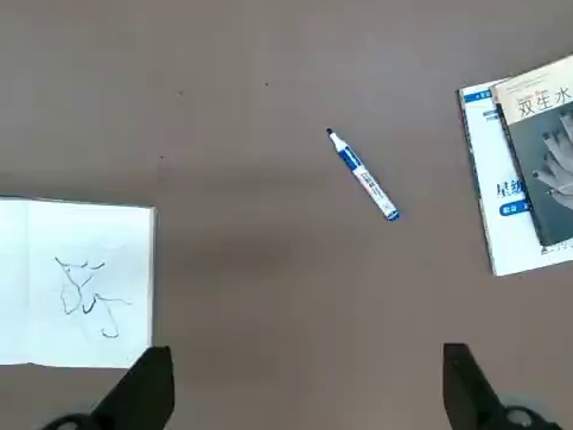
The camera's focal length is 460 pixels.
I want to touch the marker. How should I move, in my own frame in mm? right: 37 millimetres, up: 20 millimetres, forward: 404 millimetres
